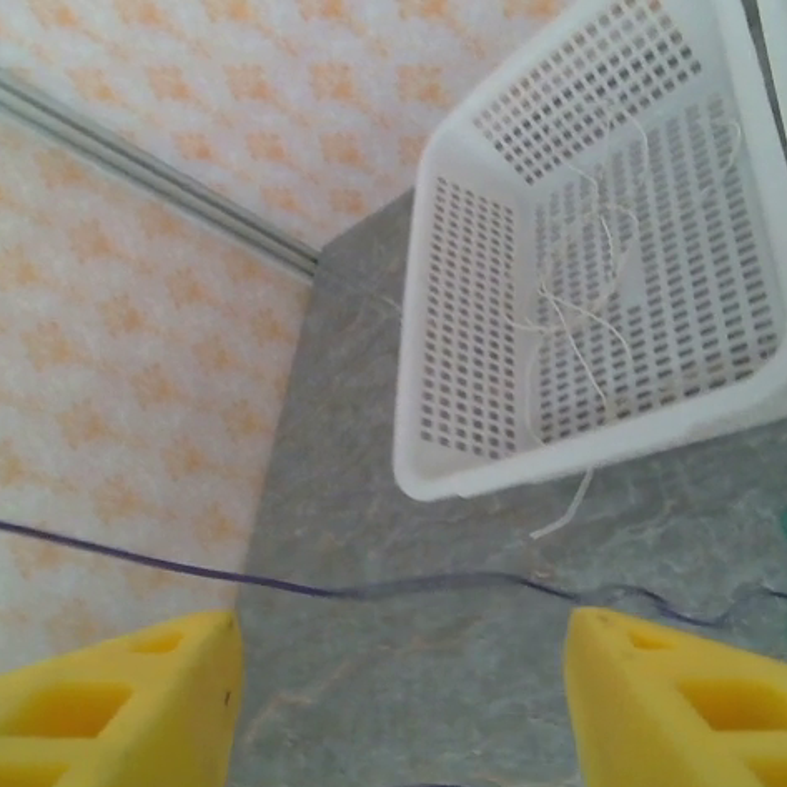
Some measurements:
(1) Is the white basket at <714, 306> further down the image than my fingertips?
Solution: no
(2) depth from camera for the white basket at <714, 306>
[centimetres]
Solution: approx. 41 cm
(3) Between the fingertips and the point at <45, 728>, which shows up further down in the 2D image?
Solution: the point at <45, 728>
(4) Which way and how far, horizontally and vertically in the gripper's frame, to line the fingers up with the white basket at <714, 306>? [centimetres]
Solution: right: 20 cm, then down: 6 cm
